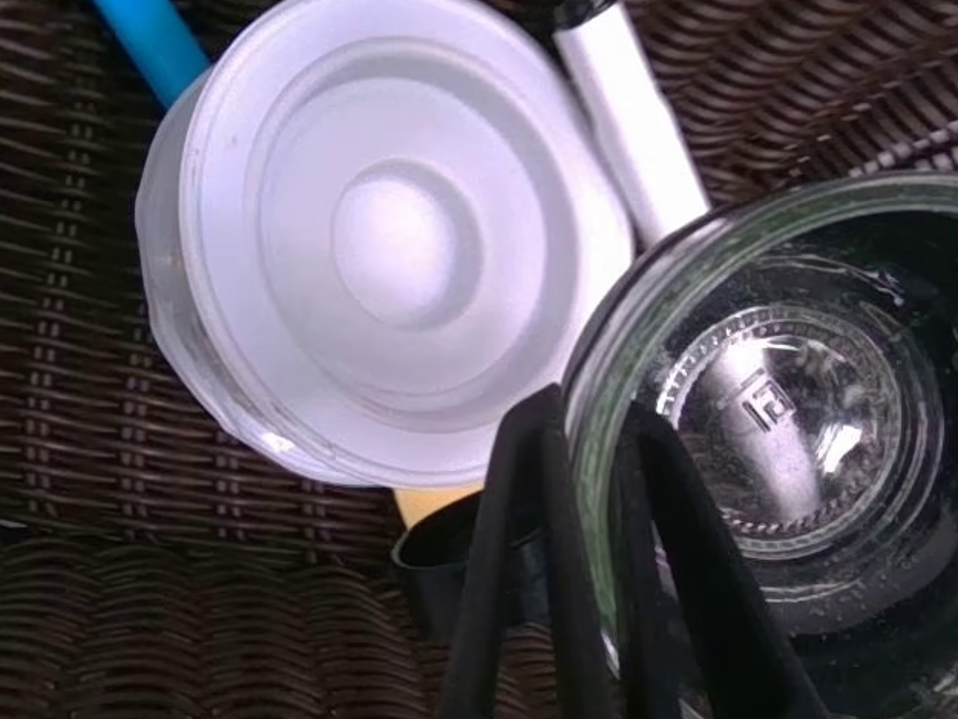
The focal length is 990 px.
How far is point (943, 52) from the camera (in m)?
0.239
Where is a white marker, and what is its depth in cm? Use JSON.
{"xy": [633, 123], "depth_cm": 22.8}
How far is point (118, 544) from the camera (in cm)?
23.8
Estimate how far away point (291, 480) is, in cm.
25.3
